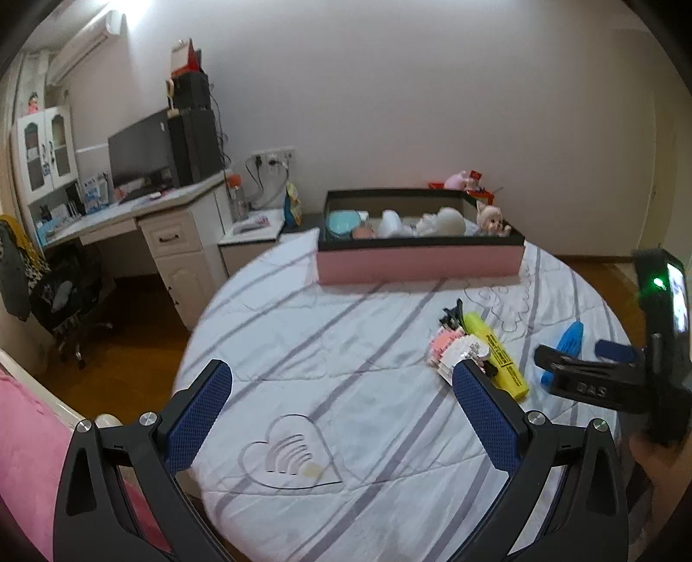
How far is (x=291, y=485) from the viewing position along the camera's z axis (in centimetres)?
13.3

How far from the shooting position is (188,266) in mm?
1053

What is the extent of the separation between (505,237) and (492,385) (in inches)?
10.92

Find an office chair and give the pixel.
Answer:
(64, 298)

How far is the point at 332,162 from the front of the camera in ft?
4.327

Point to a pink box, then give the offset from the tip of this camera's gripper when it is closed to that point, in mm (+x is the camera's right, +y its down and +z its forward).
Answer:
(415, 261), offset (91, -62, 179)

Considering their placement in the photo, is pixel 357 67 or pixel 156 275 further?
pixel 156 275

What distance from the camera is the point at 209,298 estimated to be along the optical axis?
116.2cm

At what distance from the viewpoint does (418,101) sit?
3.673 feet

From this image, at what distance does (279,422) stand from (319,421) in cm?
3.0

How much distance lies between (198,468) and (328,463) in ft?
0.318

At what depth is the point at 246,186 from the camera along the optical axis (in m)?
1.365

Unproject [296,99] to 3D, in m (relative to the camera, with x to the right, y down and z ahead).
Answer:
(-0.219, -0.951, 1.122)

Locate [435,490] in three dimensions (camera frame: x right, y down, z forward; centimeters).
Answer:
(6.1, 13.0, 12.2)

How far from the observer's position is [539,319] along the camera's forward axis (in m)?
0.237

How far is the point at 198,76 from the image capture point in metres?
0.849

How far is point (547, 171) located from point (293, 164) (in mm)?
1652

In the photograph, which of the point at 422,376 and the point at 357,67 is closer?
the point at 422,376

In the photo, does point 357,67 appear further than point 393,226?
Yes
